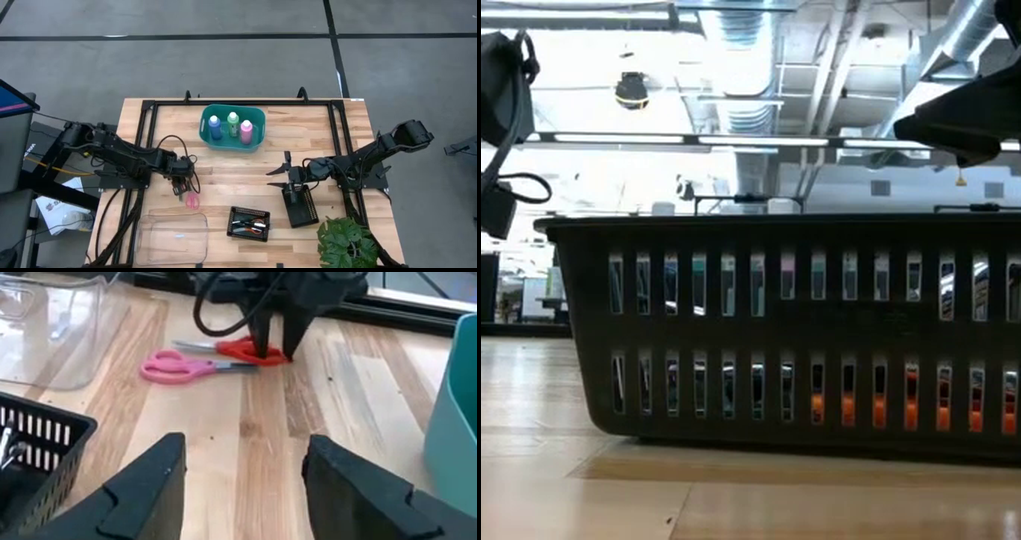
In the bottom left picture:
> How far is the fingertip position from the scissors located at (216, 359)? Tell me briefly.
The separation between the fingertips and the scissors located at (216, 359) measures 37.3 centimetres.
